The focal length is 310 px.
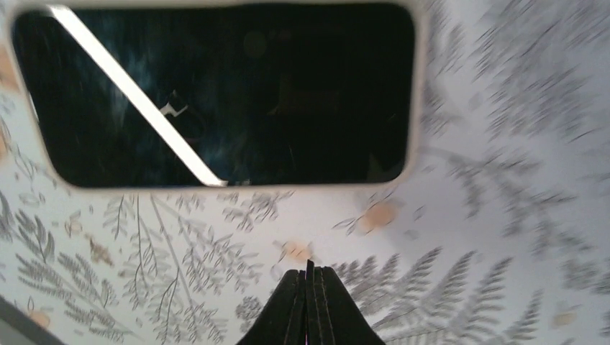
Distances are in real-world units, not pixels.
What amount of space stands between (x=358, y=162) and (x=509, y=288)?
0.111 metres

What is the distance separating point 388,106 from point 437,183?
0.145 ft

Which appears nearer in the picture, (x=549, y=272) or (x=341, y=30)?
(x=341, y=30)

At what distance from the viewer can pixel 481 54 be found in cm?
12.3

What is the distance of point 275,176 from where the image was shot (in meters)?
0.136

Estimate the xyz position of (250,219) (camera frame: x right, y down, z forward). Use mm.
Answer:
(-27, 21, 149)

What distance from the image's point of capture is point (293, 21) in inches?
4.56

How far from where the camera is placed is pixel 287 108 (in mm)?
125

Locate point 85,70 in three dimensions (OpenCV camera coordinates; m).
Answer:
(-0.088, -0.042, 0.122)

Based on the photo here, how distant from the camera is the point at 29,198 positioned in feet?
0.475

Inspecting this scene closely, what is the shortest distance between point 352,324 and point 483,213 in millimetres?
116

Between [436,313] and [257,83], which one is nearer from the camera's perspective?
[257,83]

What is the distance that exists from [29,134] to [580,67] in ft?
0.771

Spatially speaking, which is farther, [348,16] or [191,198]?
[191,198]

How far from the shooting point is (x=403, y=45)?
0.120 m

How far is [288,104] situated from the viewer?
0.410ft

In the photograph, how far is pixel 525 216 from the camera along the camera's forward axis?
5.81 inches
